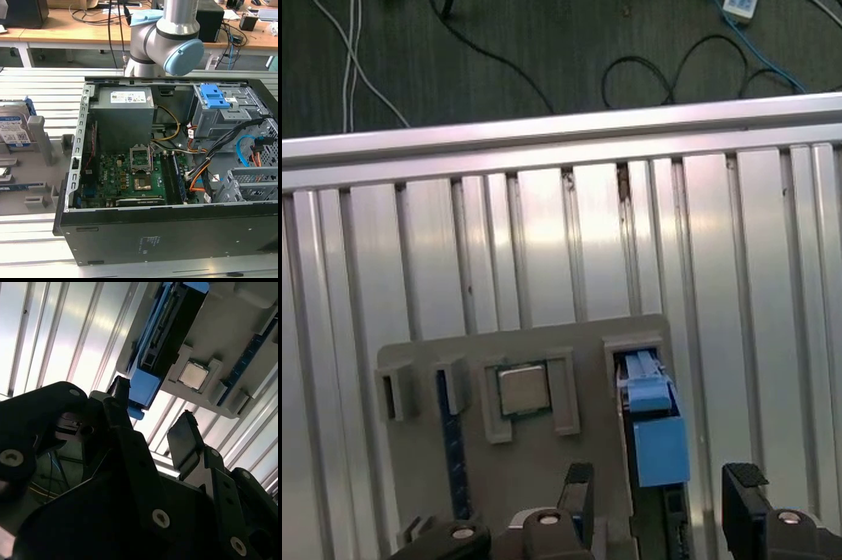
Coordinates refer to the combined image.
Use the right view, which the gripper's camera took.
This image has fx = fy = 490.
Find the distance between the small square chip located at (523, 390) and the camera.
Options: 0.332 m | 0.075 m | 0.699 m | 0.158 m

0.332 m

Test: the small square chip located at (523, 390) width greater than 0.02 m?
Options: Yes | No

Yes

From where this photo was taken, how far away is the thin blue strip located at (451, 451)?
Options: 0.322 m | 0.560 m | 0.975 m | 0.185 m

0.322 m

